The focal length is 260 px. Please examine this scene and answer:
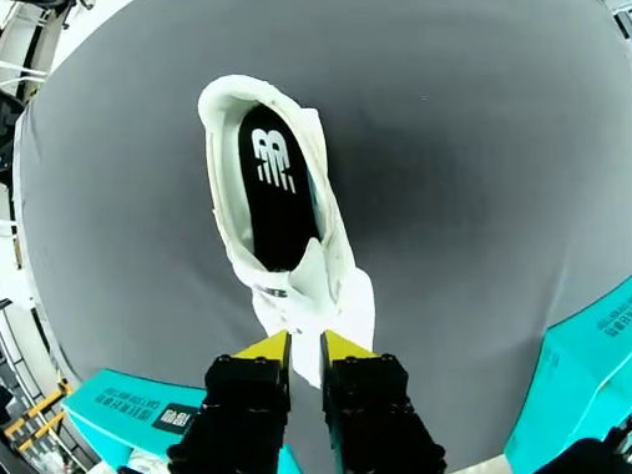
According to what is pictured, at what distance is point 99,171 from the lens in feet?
0.913

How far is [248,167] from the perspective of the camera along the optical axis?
214 millimetres

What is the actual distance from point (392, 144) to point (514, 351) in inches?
12.22

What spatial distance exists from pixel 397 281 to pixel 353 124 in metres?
0.162

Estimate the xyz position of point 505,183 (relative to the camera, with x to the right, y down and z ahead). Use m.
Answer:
(0.206, -0.056, 0.227)

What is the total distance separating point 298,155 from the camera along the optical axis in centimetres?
20.4

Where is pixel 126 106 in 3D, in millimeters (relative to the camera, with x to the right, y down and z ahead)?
(-259, -178, 259)

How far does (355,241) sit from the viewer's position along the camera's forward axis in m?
0.255

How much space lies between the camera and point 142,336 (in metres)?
0.310

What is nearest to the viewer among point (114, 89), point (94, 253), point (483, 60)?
point (483, 60)

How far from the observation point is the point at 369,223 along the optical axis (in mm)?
251

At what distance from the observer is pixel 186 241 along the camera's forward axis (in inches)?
10.84

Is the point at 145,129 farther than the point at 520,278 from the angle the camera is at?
Yes

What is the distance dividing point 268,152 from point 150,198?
17.6 cm

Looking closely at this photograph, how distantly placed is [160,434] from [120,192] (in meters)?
0.320

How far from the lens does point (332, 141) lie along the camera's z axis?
24.2 cm

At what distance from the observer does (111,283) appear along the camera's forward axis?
303 mm

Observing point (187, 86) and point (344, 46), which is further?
point (187, 86)

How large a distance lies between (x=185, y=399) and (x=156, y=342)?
0.093 metres

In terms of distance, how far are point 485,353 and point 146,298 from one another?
1.474 feet

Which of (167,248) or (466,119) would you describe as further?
(167,248)

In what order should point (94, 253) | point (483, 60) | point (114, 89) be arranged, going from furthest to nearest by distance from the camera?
point (94, 253), point (114, 89), point (483, 60)

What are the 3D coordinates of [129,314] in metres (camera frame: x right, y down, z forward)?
(-0.276, 0.118, 0.307)
